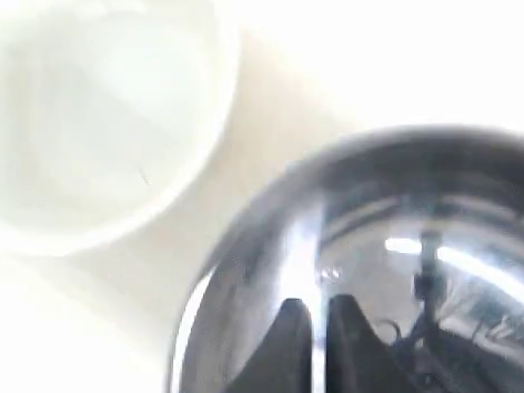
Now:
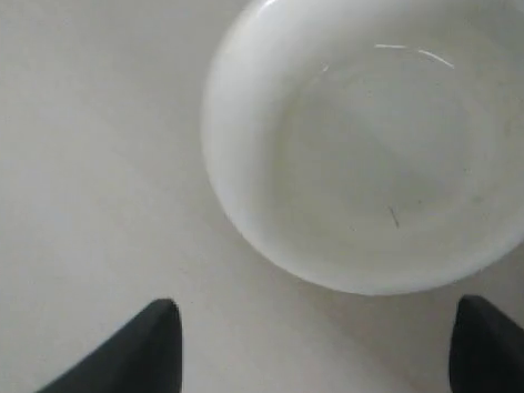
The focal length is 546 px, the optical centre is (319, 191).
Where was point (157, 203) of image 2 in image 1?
out of view
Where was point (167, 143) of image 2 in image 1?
out of view
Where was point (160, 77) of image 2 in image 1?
out of view
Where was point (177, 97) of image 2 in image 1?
out of view
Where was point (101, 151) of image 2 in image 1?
out of view
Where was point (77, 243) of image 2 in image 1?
out of view
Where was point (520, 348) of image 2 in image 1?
on the gripper
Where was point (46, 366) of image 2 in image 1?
out of view
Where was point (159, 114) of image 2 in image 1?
out of view
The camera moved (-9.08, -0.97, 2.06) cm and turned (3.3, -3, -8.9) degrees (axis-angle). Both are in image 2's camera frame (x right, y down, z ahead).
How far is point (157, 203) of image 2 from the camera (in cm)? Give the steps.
In image 1: out of view, so can't triangulate
Estimated depth ≈ 25.1 cm
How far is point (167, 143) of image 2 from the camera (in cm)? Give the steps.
In image 1: out of view, so can't triangulate
Estimated depth ≈ 25.7 cm
